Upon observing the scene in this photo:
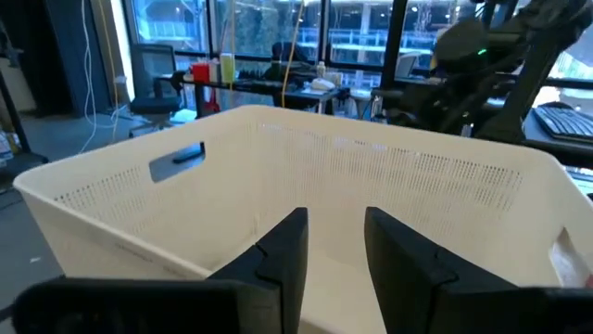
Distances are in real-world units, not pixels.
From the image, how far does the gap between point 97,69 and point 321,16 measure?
2931 mm

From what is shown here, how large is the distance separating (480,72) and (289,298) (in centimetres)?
47.4

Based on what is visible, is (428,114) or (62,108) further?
(62,108)

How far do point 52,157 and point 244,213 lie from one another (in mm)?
3127

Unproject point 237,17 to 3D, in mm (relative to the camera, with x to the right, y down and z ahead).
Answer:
(-749, -1863, 3632)

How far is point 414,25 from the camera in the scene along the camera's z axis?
9.655 ft

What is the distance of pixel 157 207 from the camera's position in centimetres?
32.2

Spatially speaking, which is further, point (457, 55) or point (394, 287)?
point (457, 55)

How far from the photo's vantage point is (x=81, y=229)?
0.575ft

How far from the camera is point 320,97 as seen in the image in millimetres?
2026

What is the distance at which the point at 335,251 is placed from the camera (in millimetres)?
449

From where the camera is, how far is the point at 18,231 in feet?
5.94

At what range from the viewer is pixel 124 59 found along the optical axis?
3885 millimetres

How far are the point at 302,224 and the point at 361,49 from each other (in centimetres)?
361.5

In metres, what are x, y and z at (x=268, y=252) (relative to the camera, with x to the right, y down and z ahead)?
(-0.007, 0.020, 0.071)

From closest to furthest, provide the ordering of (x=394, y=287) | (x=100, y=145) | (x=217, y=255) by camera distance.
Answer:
(x=394, y=287) < (x=217, y=255) < (x=100, y=145)

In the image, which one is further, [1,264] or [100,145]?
[100,145]

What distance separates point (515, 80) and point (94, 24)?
4.71 metres

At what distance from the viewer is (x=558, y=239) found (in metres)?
0.23

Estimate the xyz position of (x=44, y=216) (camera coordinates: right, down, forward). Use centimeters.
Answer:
(-16.6, 3.0, 19.4)

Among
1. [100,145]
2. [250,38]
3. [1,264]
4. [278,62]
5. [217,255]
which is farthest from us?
[250,38]

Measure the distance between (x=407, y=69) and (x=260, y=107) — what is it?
1973 millimetres

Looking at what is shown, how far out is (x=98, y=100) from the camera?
389.5 cm
